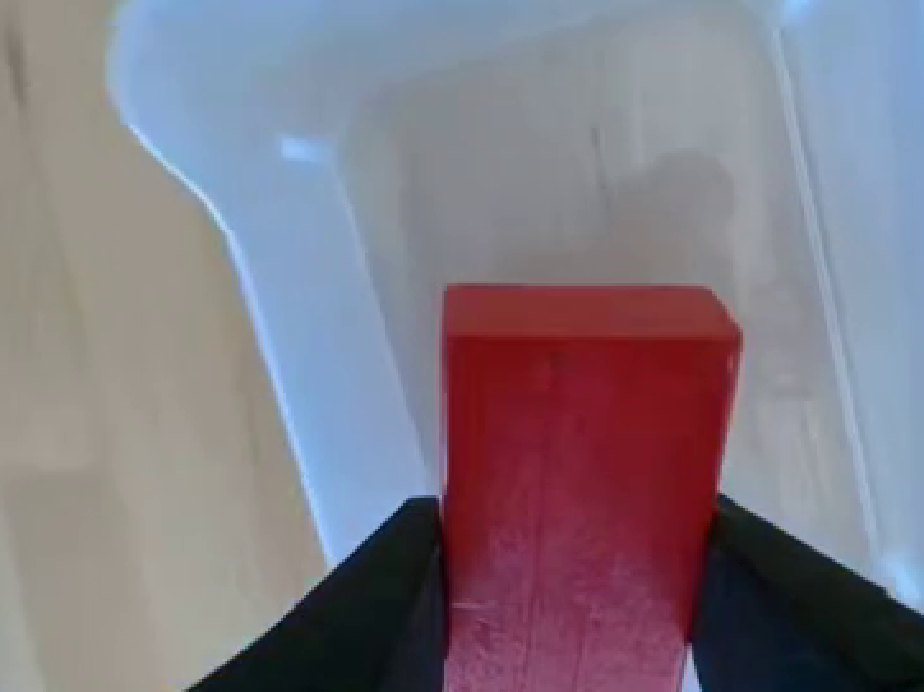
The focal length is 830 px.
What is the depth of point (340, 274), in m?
0.228
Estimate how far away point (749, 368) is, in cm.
21.6
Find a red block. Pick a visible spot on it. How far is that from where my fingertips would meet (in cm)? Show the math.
Where the fingertips would meet: at (568, 543), depth ≈ 10.9 cm
Red block: at (583, 506), depth ≈ 8.7 cm
Forward = object depth - fingertip depth = 8.7 - 10.9 = -2.2 cm
Right of the fingertips ≈ -0.1 cm
Down from the fingertips ≈ -0.8 cm
Total distance = √(forward² + right² + down²) = √((-2.2)² + (-0.1)² + (-0.8)²) = 2.3 cm
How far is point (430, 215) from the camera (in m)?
0.224
